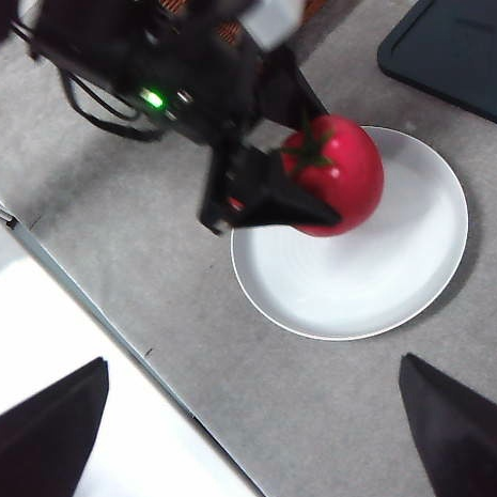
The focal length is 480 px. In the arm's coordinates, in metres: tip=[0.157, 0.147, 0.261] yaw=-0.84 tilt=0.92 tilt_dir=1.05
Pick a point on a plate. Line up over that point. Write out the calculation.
Plate: pixel (385, 278)
Spot straight below the gripper: (391, 460)
Error right in the image ≈ 0.014 m
Error up in the image ≈ 0.126 m
Image right, in the arm's axes = (cos(yaw), sin(yaw)) = (cos(-0.84), sin(-0.84)) = (0.667, -0.745)
Image up, in the arm's axes = (-sin(yaw), cos(yaw)) = (0.745, 0.667)
Move = error right × image right + error up × image up = 0.014 × (0.667, -0.745) + 0.126 × (0.745, 0.667) = (0.103, 0.074) m
New position = tip + move = (0.157, 0.147) + (0.103, 0.074) = (0.260, 0.221) m
Length of the move = √(0.103² + 0.074²) = 0.127 m
Lined up before moving (within 0.02 m)? 0.127 ≥ 0.02, so no
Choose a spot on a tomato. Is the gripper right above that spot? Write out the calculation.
Tomato: pixel (338, 170)
Spot straight below the gripper: (391, 460)
Error right in the image ≈ 0.003 m
Error up in the image ≈ 0.160 m
Image right, in the arm's axes = (cos(yaw), sin(yaw)) = (cos(-0.84), sin(-0.84)) = (0.667, -0.745)
Image up, in the arm's axes = (-sin(yaw), cos(yaw)) = (0.745, 0.667)
Move = error right × image right + error up × image up = 0.003 × (0.667, -0.745) + 0.160 × (0.745, 0.667) = (0.121, 0.104) m
New position = tip + move = (0.157, 0.147) + (0.121, 0.104) = (0.278, 0.251) m
Length of the move = √(0.121² + 0.104²) = 0.160 m
Lined up (within 0.02 m)? 0.160 ≥ 0.02, so no
